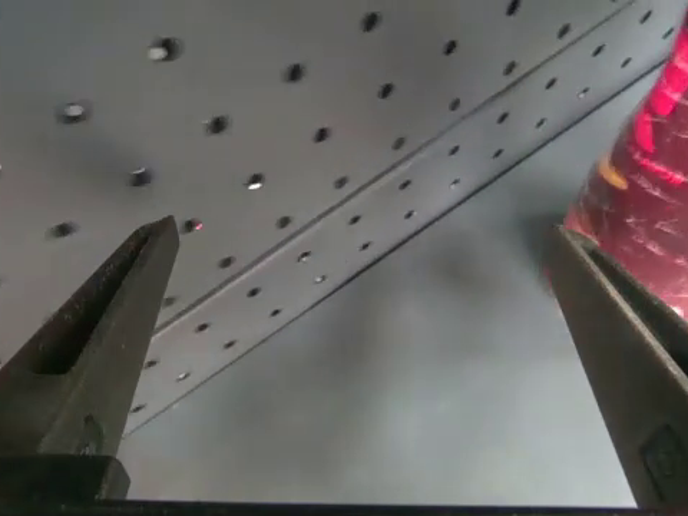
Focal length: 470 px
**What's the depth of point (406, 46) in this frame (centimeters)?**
14.2 centimeters.

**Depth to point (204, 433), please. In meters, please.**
0.208 meters.

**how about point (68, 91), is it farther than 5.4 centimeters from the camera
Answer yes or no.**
Yes.

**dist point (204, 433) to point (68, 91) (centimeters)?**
15.9 centimeters.

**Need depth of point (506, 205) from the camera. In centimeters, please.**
22.8 centimeters.

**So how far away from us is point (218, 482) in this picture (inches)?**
7.8 inches.

